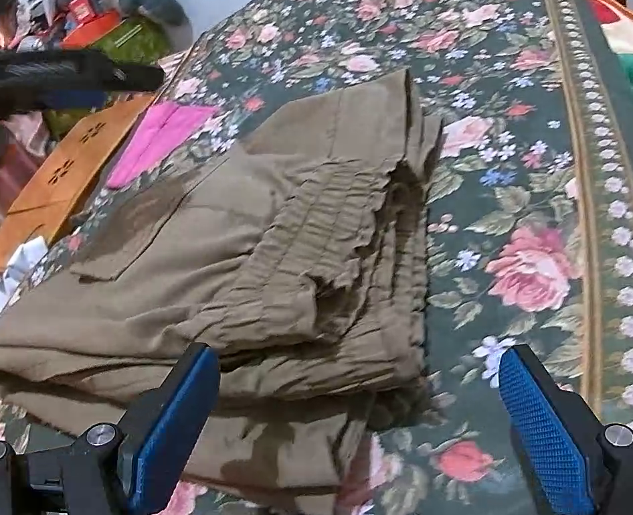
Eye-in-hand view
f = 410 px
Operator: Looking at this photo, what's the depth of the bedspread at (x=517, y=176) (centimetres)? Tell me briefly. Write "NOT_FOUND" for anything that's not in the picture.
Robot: About 25.5 cm from the camera.
